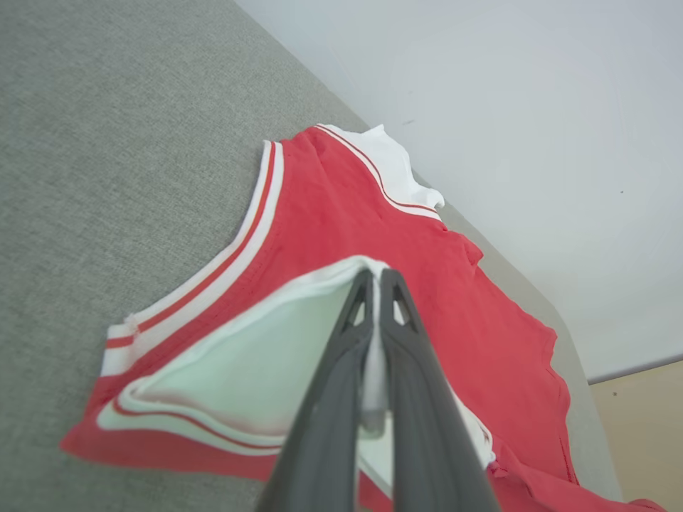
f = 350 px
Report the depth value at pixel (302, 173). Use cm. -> Close to 24.4 centimetres.
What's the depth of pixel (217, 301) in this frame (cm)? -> It's roughly 17.2 centimetres from the lens.
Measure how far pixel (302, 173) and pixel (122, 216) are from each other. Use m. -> It comes to 0.115 metres.
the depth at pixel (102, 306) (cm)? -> The camera is 14.5 centimetres from pixel (102, 306).
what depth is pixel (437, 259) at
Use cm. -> 30.7 centimetres, roughly.
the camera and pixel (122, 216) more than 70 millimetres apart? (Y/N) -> Y
